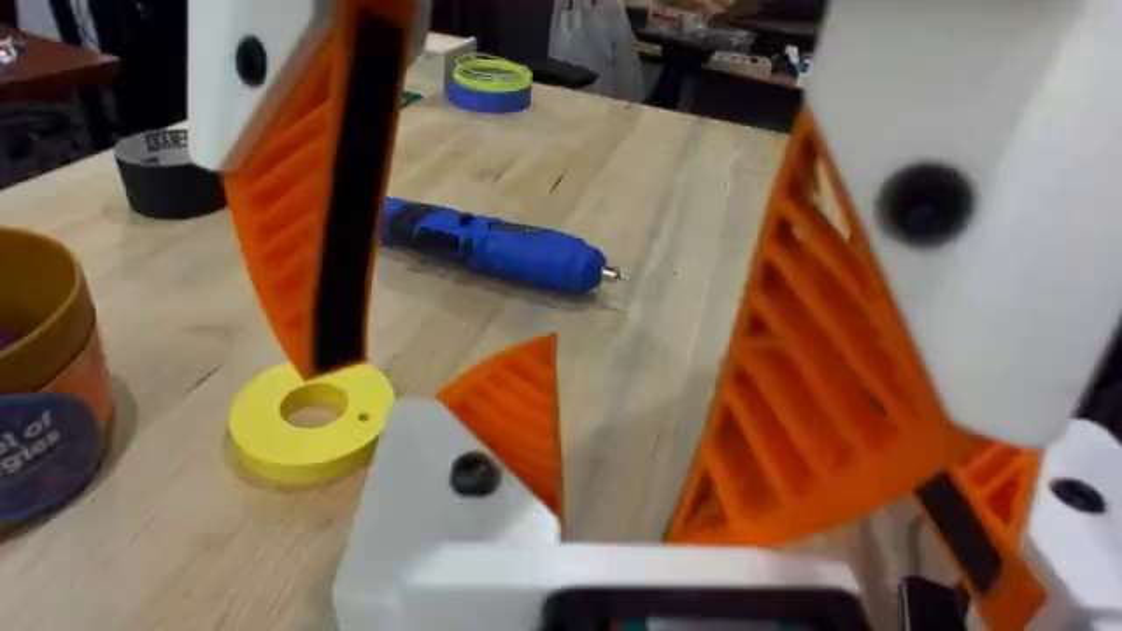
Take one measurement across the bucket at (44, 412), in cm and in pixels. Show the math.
True size ≈ 13.1 cm
Opposite edges: (56, 242), (56, 509)
Size in the image = 509 - 242 = 267 px
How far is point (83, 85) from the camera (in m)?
1.15
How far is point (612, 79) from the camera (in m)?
1.62
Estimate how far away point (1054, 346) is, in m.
0.09
